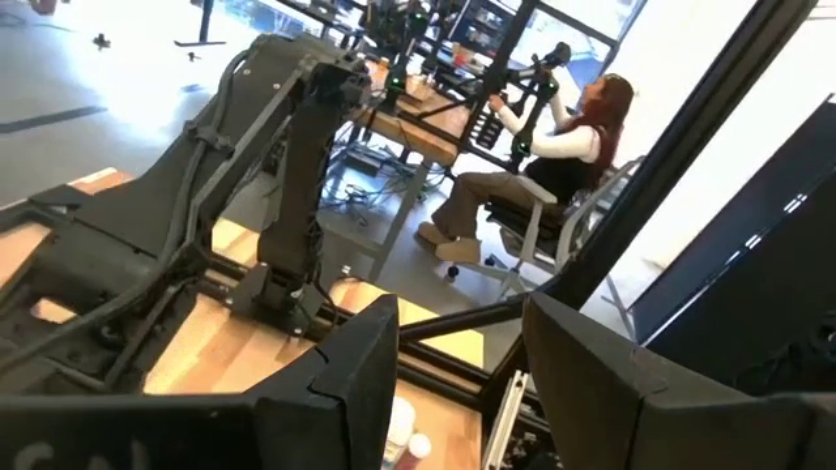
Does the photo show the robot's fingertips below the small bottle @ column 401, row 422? No.
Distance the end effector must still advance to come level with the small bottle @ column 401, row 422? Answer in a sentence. Along the gripper's pointing direction, the small bottle @ column 401, row 422 lies ahead of the fingertips by 29.2 cm.
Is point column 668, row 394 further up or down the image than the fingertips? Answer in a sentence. In the image, point column 668, row 394 appears further down.
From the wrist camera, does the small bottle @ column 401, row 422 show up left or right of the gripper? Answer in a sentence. The small bottle @ column 401, row 422 lies to the gripper's left.
